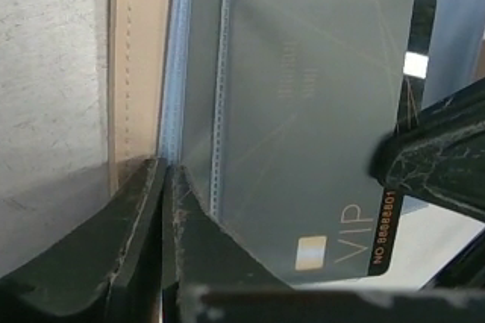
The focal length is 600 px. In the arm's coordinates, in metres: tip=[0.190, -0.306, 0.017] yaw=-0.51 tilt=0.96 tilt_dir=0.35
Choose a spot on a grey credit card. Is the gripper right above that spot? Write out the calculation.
Grey credit card: pixel (319, 68)
Spot straight below the gripper: (149, 170)
Error right in the image ≈ 0.039 m
Error up in the image ≈ 0.025 m
Image right, in the arm's axes = (cos(yaw), sin(yaw)) = (cos(-0.51), sin(-0.51)) = (0.873, -0.488)
Image up, in the arm's axes = (-sin(yaw), cos(yaw)) = (0.488, 0.873)
Move = error right × image right + error up × image up = 0.039 × (0.873, -0.488) + 0.025 × (0.488, 0.873) = (0.046, 0.003) m
Target = tip + move = (0.190, -0.306) + (0.046, 0.003) = (0.236, -0.303) m
Length of the move = √(0.046² + 0.003²) = 0.046 m
Lined up (within 0.02 m)? 0.046 ≥ 0.02, so no
